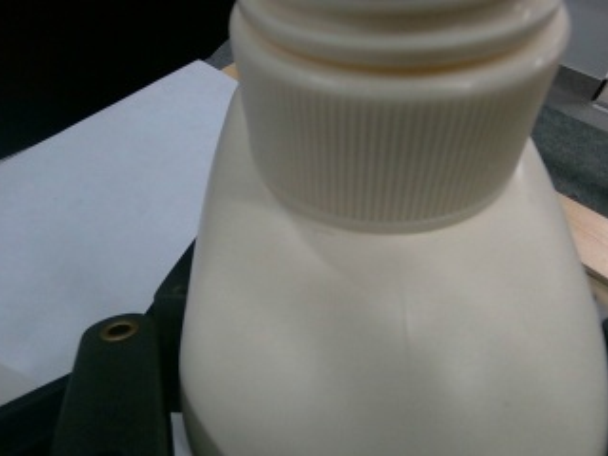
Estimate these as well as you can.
the spot at (120,255)-the spot at (589,156) closer to camera = spot at (120,255)
the spot at (38,341)-the spot at (90,120) closer to camera = spot at (38,341)
the spot at (80,139)-the spot at (120,257) closer to camera = spot at (120,257)
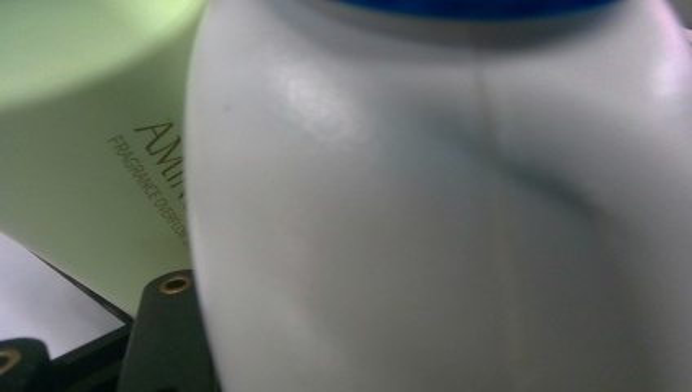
the spot at (31,283)-the spot at (668,198) closer to camera = spot at (668,198)
the spot at (653,167)-the spot at (39,337) closer to camera = spot at (653,167)
the spot at (648,149)-the spot at (46,289) closer to camera = spot at (648,149)
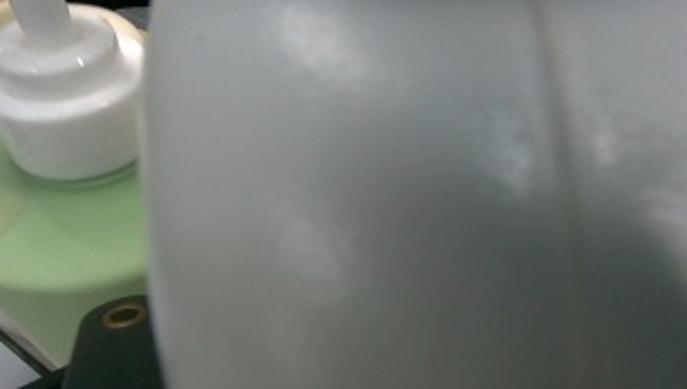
the spot at (3,352)-the green bottle at (36,251) closer to camera = green bottle at (36,251)
the spot at (1,249)-the spot at (126,258) closer to camera = spot at (126,258)
the spot at (77,128)-the spot at (25,358) closer to camera = spot at (77,128)
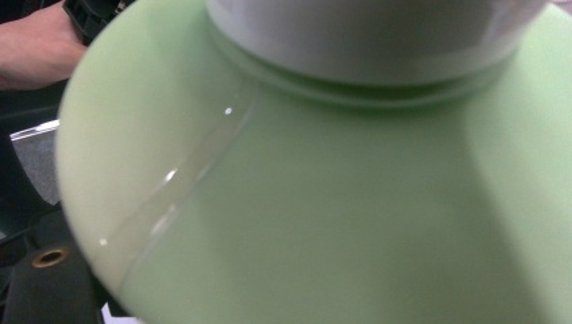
the spot at (18,169)-the spot at (70,46) closer to camera = spot at (70,46)
the spot at (15,186)-the spot at (49,65) closer to camera = spot at (49,65)
